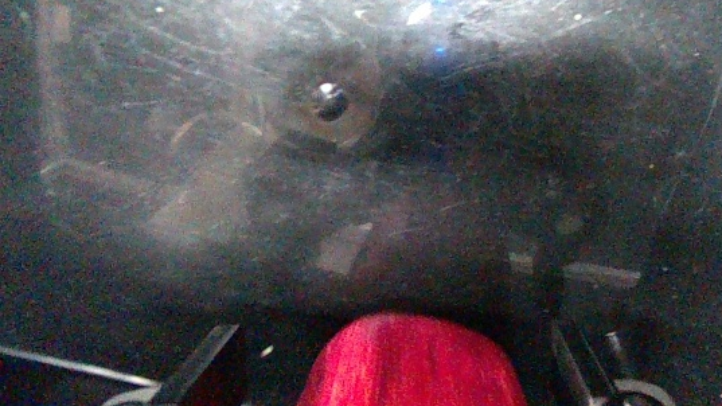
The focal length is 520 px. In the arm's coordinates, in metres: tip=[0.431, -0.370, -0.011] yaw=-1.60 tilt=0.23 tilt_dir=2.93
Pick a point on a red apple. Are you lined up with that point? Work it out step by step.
Red apple: pixel (404, 394)
Going straight down, the gripper lands at: (401, 334)
Gap right in the picture ≈ 0.006 m
Gap up in the picture ≈ 0.015 m (measured parallel to the ground, though from here the point appears below the landing spot)
Picture right, in the arm's axes = (cos(yaw), sin(yaw)) = (cos(-1.60), sin(-1.60)) = (-0.029, -1.000)
Picture up, in the arm's axes = (-sin(yaw), cos(yaw)) = (1.000, -0.029)
Move = gap right × picture right + gap up × picture up = 0.006 × (-0.029, -1.000) + 0.015 × (1.000, -0.029) = (0.015, -0.006) m
Goal = tip + move = (0.431, -0.370) + (0.015, -0.006) = (0.446, -0.376) m
Distance to move = √(0.015² + (-0.006)²) = 0.016 m
Lined up (within 0.02 m)? 0.016 < 0.02, so yes
